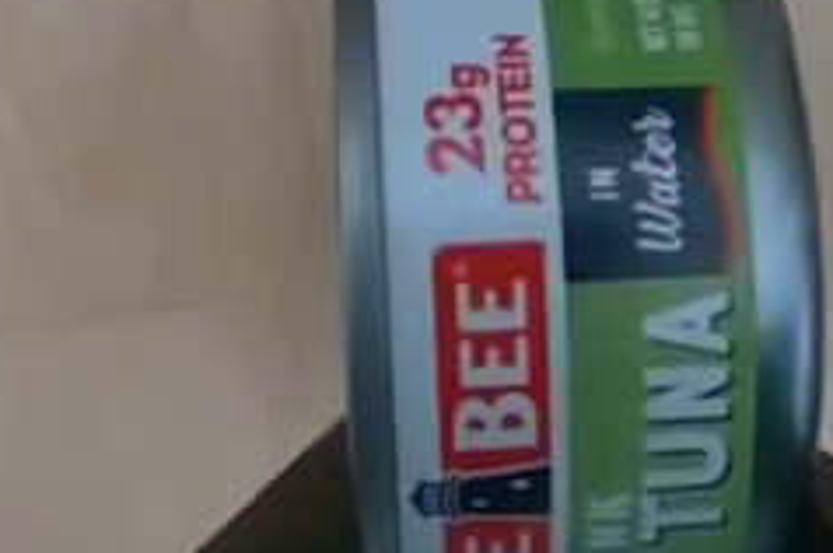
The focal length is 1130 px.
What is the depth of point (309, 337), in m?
0.160
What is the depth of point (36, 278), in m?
0.156
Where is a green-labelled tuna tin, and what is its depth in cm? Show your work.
Position in the image: (575, 152)
Edge pixels: (349, 282), (818, 263)
Size in the image = √((818 − 349)² + (282 − 263)²) = 469 px
True size ≈ 3.2 cm
Distance = focal length × true size ÷ size in the image = 1130 × 3.2 ÷ 469 = 7.7 cm
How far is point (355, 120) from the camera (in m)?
0.075
